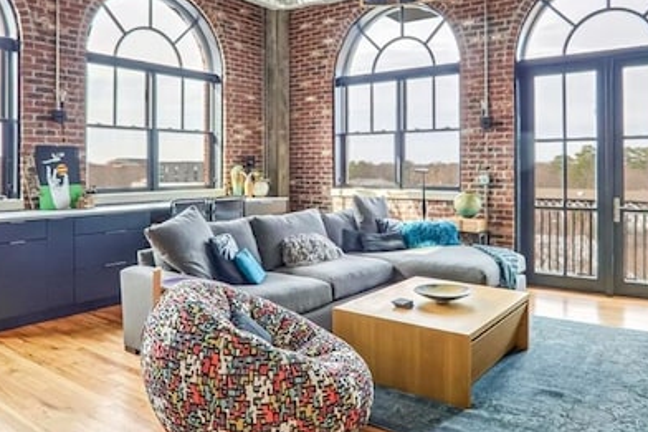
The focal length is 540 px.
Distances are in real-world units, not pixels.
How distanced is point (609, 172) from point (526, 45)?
156 cm

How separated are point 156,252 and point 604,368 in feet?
9.64

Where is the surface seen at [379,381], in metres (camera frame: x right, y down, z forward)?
(0.32, 0.92, 3.15)

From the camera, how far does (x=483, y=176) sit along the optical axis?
571 cm

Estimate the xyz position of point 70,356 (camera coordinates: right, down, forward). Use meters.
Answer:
(-1.66, 0.91, 3.75)

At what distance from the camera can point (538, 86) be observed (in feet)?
18.0

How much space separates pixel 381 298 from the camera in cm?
349

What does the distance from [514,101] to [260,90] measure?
132 inches

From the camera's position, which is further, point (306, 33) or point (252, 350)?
point (306, 33)

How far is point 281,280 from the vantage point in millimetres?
3854

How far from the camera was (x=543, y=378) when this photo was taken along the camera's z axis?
3191mm

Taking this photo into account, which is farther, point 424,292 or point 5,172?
point 5,172

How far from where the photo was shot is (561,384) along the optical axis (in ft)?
10.2

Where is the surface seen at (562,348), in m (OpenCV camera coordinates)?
(1.60, 0.88, 3.66)

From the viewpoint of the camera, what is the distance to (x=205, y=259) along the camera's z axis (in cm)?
377

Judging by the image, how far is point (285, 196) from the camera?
735cm

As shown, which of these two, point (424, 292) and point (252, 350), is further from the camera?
point (424, 292)

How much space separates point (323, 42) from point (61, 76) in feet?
10.4

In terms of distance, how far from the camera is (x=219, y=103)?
6.73m

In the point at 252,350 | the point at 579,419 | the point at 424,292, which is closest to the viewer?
the point at 252,350

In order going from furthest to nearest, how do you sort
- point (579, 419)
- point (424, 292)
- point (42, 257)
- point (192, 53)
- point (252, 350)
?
point (192, 53) > point (42, 257) > point (424, 292) > point (579, 419) > point (252, 350)

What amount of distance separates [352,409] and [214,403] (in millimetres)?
582

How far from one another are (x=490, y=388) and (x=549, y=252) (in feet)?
9.58
